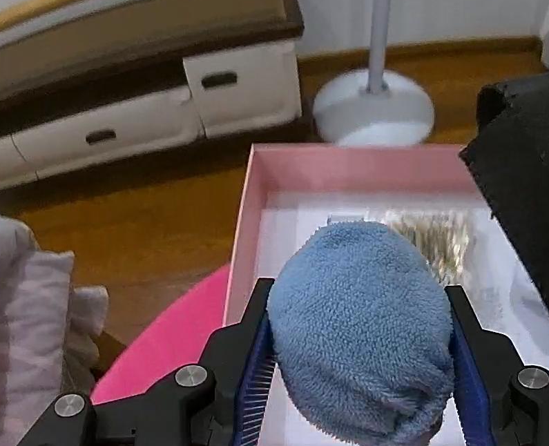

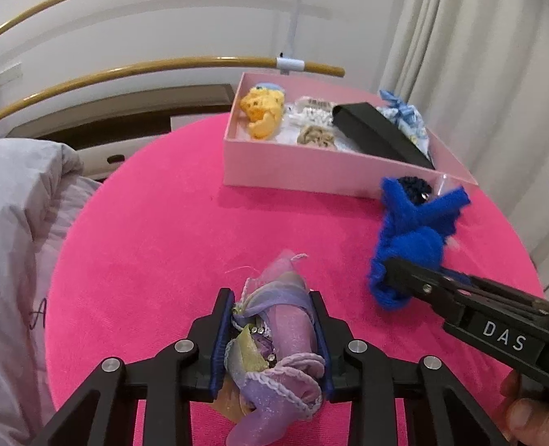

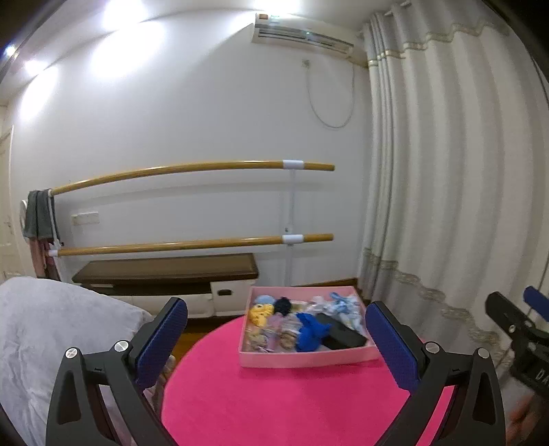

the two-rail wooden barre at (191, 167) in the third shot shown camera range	0.95 m
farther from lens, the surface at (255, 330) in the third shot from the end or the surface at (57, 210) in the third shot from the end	The surface at (57, 210) in the third shot from the end
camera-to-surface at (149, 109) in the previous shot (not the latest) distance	0.83 m
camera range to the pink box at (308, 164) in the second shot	0.20 m
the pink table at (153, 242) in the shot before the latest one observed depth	0.17 m
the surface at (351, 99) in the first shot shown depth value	1.14 m
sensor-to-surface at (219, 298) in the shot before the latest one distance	0.11 m
